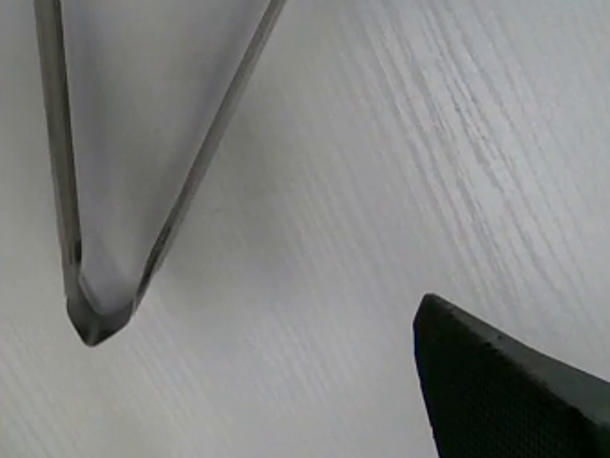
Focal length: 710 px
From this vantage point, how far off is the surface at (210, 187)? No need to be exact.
Around 234 mm.
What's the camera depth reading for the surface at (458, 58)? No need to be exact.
Around 230 mm.
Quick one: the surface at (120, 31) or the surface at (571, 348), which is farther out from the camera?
The surface at (571, 348).
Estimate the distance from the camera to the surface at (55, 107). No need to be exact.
Around 223 mm.
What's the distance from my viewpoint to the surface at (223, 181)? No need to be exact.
Around 234 mm.
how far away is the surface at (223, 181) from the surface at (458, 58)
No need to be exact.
Around 84 mm.
